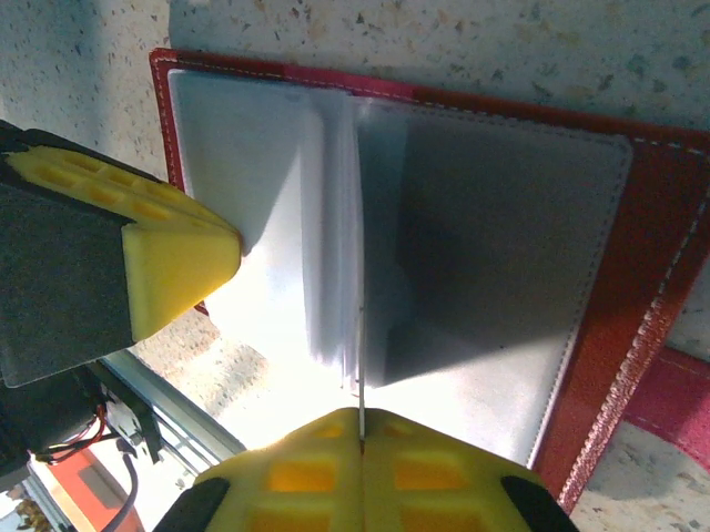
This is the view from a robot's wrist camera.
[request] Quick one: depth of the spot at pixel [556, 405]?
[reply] 10.1 cm.
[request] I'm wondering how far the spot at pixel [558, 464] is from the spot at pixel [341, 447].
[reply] 6.5 cm.
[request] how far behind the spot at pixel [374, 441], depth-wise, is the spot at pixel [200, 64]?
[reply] 5.8 cm.
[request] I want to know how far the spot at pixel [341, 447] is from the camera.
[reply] 7.3 cm.
